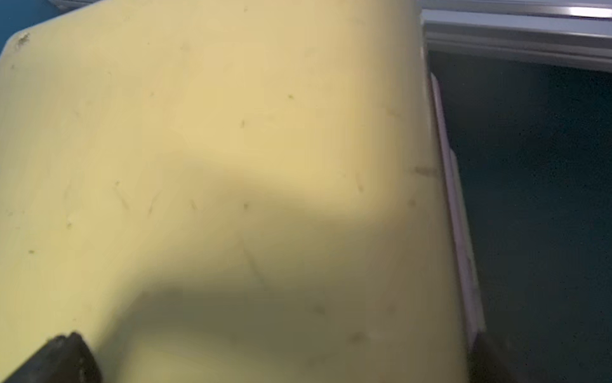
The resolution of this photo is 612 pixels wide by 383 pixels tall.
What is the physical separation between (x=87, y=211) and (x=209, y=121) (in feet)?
0.152

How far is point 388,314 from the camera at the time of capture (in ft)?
0.300

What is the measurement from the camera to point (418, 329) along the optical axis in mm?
91

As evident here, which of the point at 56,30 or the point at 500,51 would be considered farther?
the point at 500,51

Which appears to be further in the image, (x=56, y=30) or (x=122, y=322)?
(x=56, y=30)

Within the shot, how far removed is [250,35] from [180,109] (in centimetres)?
3.0

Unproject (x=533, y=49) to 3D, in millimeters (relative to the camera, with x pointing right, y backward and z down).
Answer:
(140, -275, -84)

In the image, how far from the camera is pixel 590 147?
0.995 feet

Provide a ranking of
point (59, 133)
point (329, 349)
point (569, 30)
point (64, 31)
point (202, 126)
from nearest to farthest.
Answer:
point (329, 349) < point (202, 126) < point (59, 133) < point (64, 31) < point (569, 30)

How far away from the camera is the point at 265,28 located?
0.124m

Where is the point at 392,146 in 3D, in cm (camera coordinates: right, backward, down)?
(2.0, -10.3, -1.0)

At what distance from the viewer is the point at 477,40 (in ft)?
0.936

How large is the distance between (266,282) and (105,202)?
0.059 metres

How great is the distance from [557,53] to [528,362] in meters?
0.235

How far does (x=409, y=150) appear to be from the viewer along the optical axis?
4.07 inches

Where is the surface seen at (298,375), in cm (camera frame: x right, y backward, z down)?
(-0.2, -9.3, 3.4)

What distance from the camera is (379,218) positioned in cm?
9.8

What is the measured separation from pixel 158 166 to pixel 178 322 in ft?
0.136

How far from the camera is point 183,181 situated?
116mm

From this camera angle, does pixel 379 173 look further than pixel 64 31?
No

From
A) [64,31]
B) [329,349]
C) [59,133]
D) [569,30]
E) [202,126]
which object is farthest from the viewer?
[569,30]

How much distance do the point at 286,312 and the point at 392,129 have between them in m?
0.046

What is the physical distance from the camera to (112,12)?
160 mm
